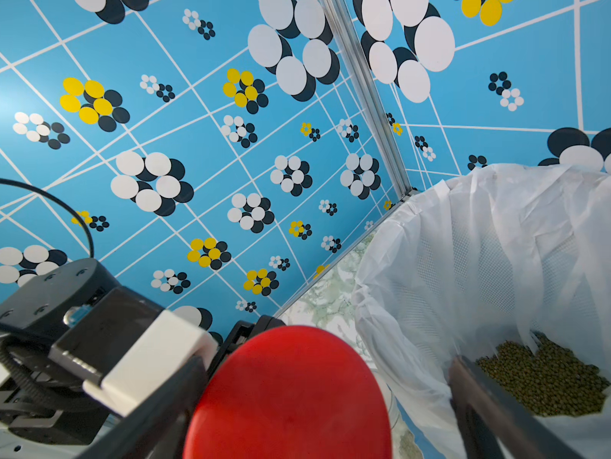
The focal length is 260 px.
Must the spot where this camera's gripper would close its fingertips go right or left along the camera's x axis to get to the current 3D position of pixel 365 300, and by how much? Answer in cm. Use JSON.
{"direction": "right", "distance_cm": 5.0}

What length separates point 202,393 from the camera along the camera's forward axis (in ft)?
0.296

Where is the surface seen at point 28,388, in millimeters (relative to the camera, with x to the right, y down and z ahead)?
(-171, 91, 171)

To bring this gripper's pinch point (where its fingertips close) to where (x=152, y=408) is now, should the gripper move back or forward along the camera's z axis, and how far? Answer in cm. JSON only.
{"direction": "back", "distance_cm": 1.8}

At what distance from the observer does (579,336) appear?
11.30 inches

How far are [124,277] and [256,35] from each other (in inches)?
22.88

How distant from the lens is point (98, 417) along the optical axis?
211 mm

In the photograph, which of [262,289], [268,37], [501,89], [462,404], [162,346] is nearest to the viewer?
[462,404]

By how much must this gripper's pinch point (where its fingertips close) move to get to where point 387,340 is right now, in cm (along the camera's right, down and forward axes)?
(6.0, 3.4, 10.7)

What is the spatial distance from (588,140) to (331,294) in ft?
1.804

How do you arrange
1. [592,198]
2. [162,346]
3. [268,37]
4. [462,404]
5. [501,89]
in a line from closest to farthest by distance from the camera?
[462,404]
[162,346]
[592,198]
[501,89]
[268,37]

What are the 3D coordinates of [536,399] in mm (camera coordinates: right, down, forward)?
(298, 205, 315)

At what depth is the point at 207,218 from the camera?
0.635m

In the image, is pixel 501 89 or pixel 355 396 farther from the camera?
pixel 501 89

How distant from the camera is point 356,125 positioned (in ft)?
2.337

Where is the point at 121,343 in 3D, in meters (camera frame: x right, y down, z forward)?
(-0.069, 0.040, 0.101)

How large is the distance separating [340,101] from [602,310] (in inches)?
24.53

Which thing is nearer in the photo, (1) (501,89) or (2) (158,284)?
(1) (501,89)

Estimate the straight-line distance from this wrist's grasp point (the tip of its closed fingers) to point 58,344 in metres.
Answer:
0.097

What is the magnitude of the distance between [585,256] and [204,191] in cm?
64.2

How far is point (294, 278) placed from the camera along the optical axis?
0.783 metres

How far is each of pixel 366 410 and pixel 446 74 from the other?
1.938 feet

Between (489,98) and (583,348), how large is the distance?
0.394 meters

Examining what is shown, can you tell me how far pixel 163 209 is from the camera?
0.593 metres

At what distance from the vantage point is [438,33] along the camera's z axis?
1.490 ft

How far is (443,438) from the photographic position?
0.175 metres
